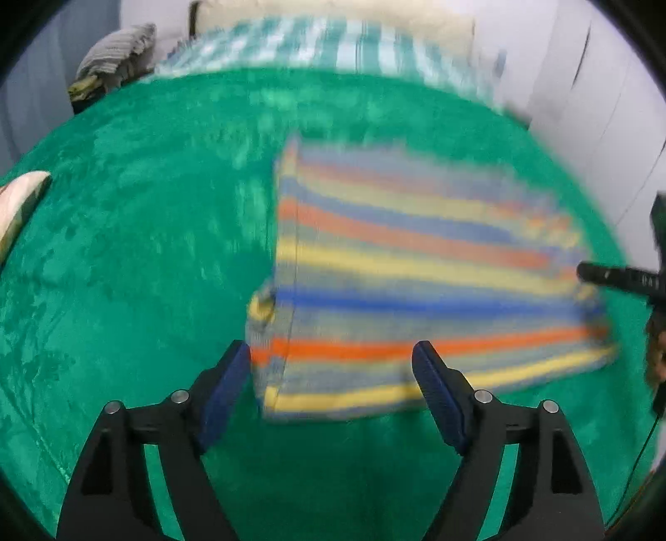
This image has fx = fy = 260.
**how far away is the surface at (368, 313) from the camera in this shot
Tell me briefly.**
Maybe 14.4 centimeters.

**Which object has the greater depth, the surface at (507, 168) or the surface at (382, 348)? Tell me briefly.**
The surface at (507, 168) is the more distant one.

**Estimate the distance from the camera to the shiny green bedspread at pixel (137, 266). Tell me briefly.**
Somewhere near 14.9 centimeters.

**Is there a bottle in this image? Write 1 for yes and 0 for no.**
0

